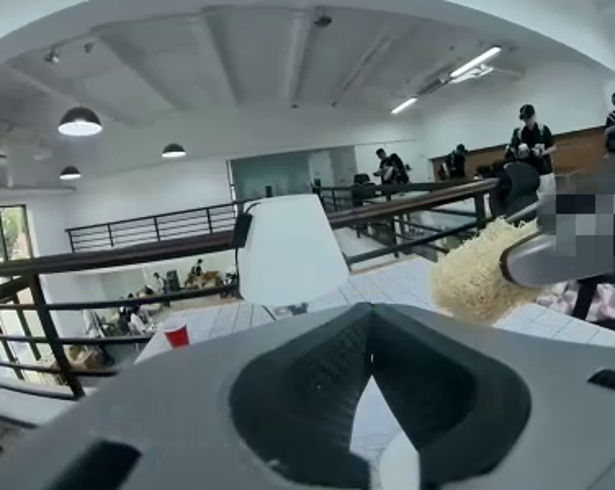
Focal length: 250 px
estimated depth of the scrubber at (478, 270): 0.13 m.
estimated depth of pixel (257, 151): 6.17 m.
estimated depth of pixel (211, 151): 6.03 m.
